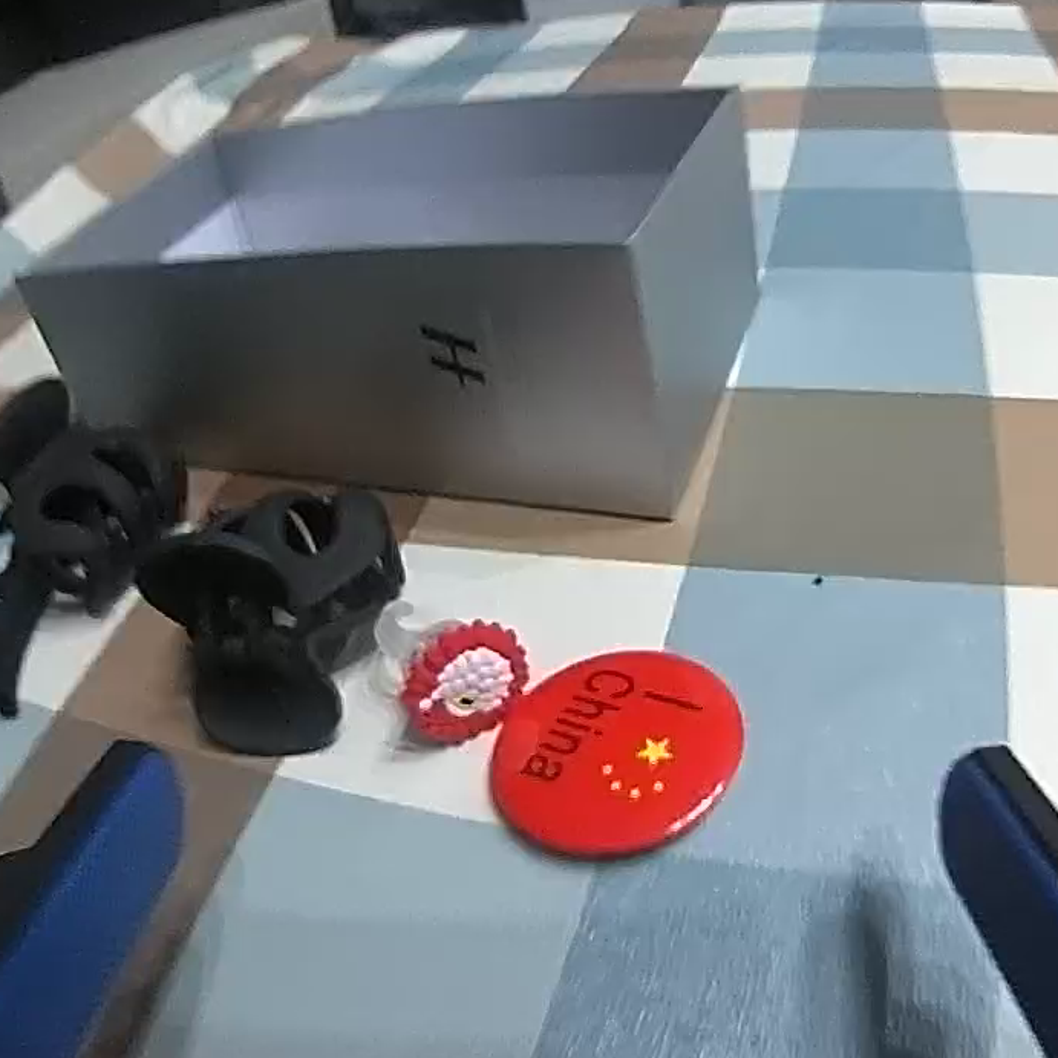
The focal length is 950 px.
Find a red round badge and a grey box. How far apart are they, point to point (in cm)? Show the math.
Red round badge: at (622, 747), depth ≈ 14.8 cm
Grey box: at (461, 299), depth ≈ 17.9 cm
Difference in the image plane ≈ 8.3 cm
Depth difference = 17.9 − 14.8 = 3.1 cm
Distance = √(difference in the image plane² + depth difference²) = √(8.3² + 3.1²) = 8.9 cm
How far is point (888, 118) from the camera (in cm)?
36.1
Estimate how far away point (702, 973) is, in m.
0.123
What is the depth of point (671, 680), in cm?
15.9
